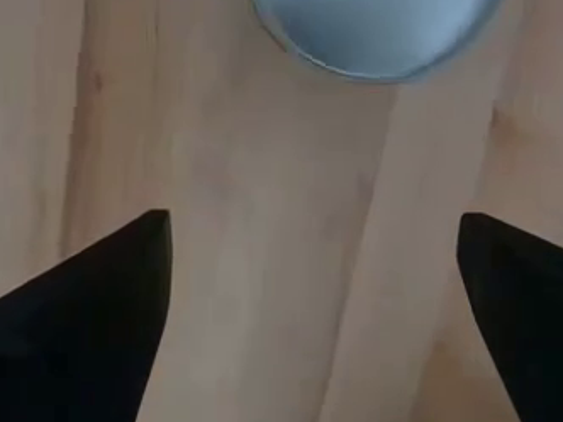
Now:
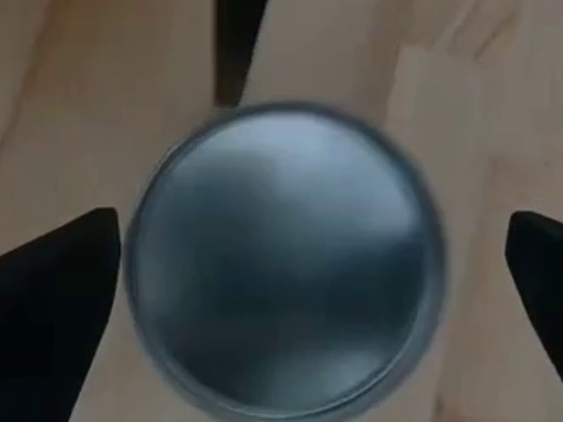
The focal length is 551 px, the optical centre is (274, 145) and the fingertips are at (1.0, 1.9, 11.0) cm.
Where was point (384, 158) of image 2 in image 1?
out of view
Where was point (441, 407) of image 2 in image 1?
[497, 119]
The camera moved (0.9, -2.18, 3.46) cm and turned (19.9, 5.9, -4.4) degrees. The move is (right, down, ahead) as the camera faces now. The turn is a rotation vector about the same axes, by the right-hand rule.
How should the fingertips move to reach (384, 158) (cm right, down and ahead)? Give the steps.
Same point in image 1: out of view, so can't triangulate
Estimated depth ≈ 12.3 cm
Right of the camera = (x - centre x) * depth / focal length = (384 - 274) * 12.3 / 551 = 2.5 cm
Down from the camera = (y - centre y) * depth / focal length = (158 - 145) * 12.3 / 551 = 0.3 cm
From the fingertips = (right, down, depth) - fingertips = (2.5, 0.3, 12.3) - (1.0, 1.9, 11.0) = (1.5, -1.6, 1.3) cm
Between the fingers? no
